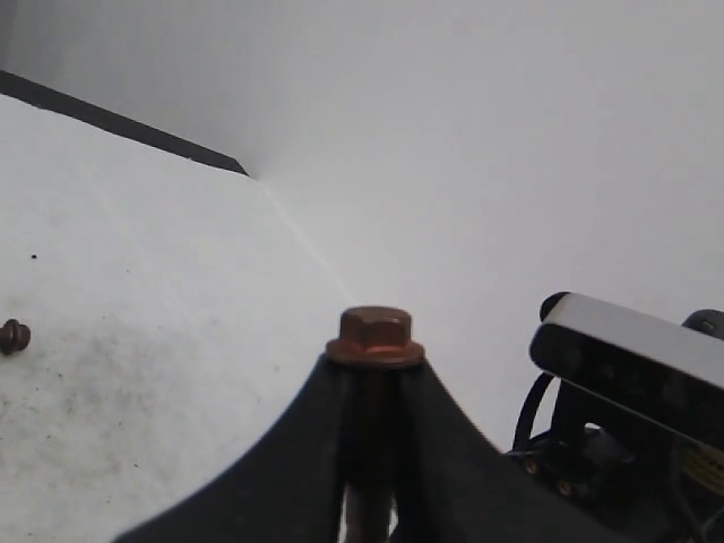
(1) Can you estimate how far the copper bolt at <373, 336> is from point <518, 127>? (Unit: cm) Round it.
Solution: Approx. 61 centimetres.
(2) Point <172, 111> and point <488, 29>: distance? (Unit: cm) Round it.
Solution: Approx. 52 centimetres.
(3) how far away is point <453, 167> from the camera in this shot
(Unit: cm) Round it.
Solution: Approx. 71 centimetres.
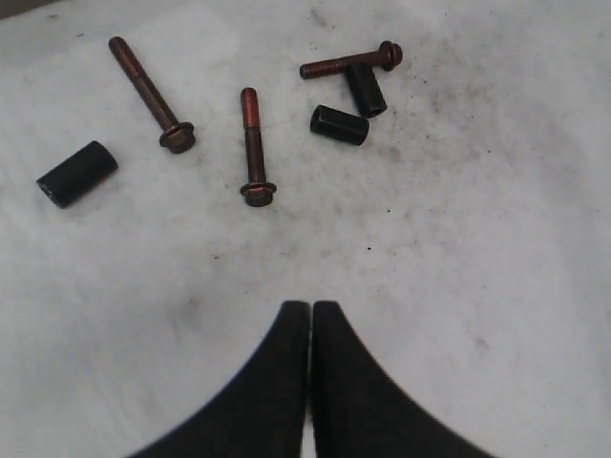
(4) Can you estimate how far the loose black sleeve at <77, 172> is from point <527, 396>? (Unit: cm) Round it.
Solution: Approx. 29 centimetres.
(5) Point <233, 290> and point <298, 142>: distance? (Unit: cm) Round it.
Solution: Approx. 10 centimetres.
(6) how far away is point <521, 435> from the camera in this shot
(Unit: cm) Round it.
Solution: Approx. 29 centimetres.
